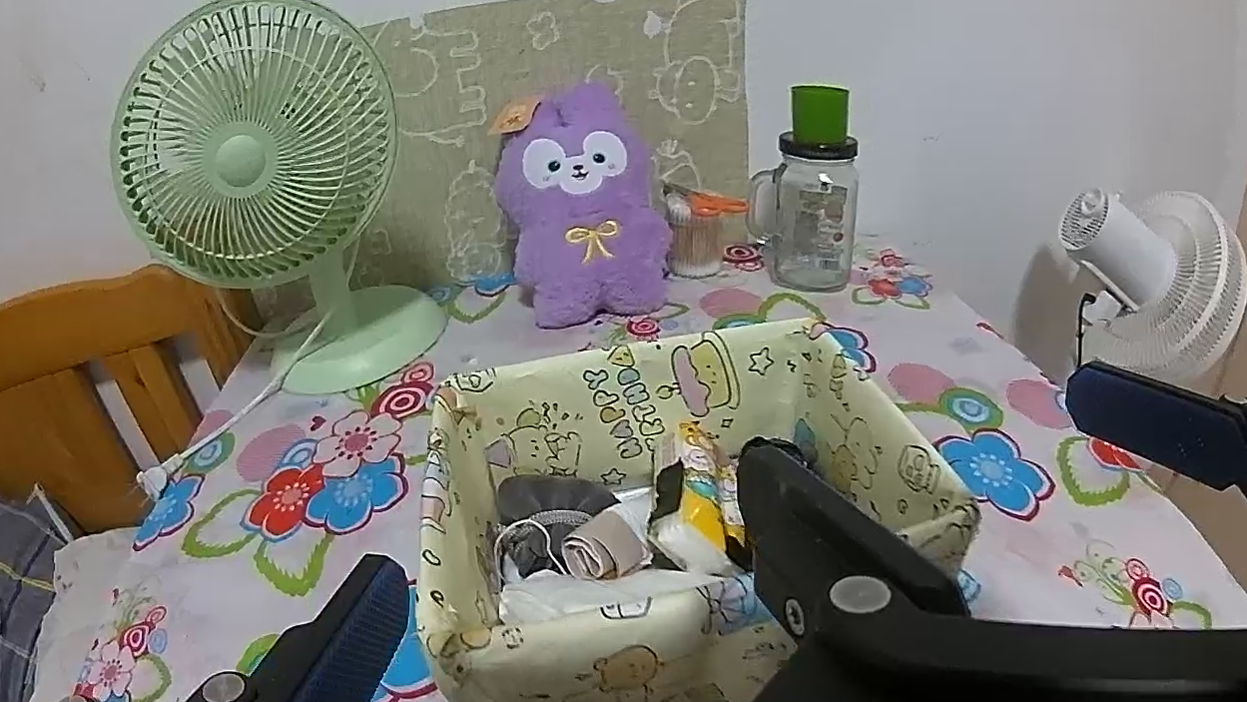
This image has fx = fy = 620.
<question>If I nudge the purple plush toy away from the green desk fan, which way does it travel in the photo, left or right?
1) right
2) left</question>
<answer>1</answer>
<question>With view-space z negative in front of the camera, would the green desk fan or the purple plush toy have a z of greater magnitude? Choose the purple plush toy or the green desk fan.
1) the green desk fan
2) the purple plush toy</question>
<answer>2</answer>
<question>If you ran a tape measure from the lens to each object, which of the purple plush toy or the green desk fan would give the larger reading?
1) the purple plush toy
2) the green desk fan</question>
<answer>1</answer>
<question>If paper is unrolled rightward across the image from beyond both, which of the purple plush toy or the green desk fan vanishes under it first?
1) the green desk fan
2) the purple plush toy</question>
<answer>1</answer>
